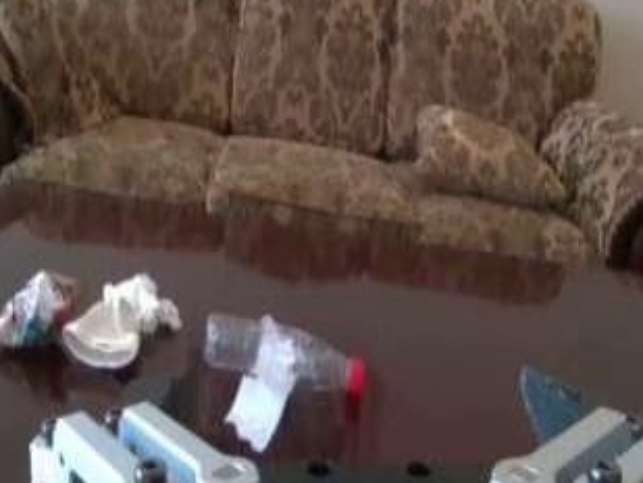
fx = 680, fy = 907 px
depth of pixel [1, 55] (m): 1.82
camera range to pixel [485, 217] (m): 1.93
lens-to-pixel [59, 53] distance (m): 1.93
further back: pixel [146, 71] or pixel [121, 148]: pixel [146, 71]
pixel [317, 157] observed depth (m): 2.16
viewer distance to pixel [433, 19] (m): 2.38
